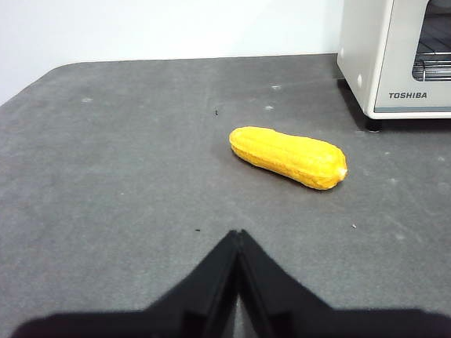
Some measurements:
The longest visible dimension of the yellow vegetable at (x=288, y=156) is 5.1 in.
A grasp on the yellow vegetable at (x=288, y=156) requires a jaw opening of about 1.6 in.
